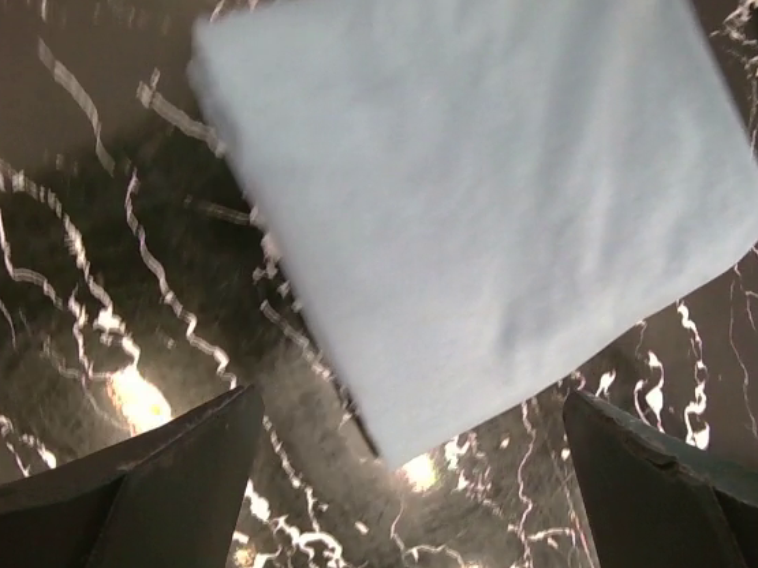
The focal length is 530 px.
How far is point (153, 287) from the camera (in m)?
0.253
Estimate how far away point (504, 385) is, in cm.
28.5
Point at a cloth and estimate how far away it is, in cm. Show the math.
Position in the image: (488, 183)
Edges: (282, 252), (706, 45)
Apparent size = √((706 − 282)² + (252 − 45)²) = 472 px
Physical size ≈ 23.6 cm
Depth = focal length × physical size / apparent size = 530 × 23.6 / 472 = 26.5 cm
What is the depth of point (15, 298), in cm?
23.5
